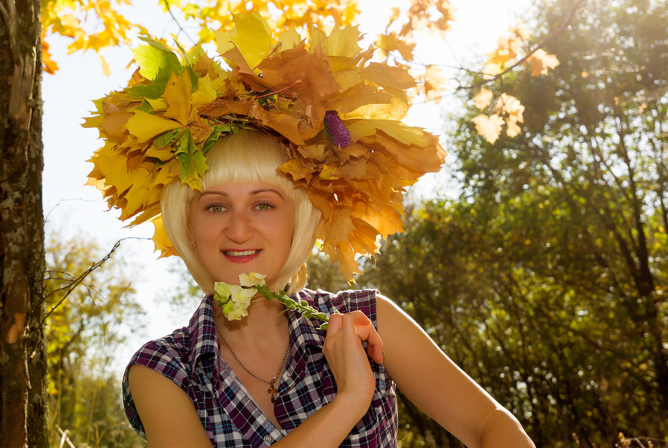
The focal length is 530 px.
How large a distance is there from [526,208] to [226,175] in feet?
19.6

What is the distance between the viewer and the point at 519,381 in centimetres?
673

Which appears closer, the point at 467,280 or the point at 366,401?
the point at 366,401

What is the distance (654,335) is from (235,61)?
6333 millimetres

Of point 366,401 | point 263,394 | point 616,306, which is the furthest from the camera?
point 616,306

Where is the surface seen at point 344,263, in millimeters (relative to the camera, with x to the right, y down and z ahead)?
(39, 152, 2076)

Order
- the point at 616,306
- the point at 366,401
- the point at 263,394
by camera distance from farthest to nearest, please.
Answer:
the point at 616,306
the point at 263,394
the point at 366,401

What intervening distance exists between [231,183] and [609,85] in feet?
22.6

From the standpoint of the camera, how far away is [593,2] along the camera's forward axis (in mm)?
7383

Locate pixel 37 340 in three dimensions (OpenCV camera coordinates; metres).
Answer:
(-1.15, 0.45, 2.06)

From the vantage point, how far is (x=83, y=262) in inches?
408

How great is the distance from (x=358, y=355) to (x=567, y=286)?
613cm

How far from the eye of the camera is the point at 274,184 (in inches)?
72.8

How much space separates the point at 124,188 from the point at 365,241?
90cm

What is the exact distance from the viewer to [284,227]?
1.87m

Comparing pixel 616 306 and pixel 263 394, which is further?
pixel 616 306

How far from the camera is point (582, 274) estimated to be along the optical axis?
686cm

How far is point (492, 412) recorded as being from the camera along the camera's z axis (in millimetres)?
1711

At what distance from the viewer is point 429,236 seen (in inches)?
277

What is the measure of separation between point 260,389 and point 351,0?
3.13 meters

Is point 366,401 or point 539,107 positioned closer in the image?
point 366,401

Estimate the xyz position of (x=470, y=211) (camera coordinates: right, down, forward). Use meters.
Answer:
(1.81, -0.16, 7.08)

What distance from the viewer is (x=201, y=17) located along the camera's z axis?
150 inches
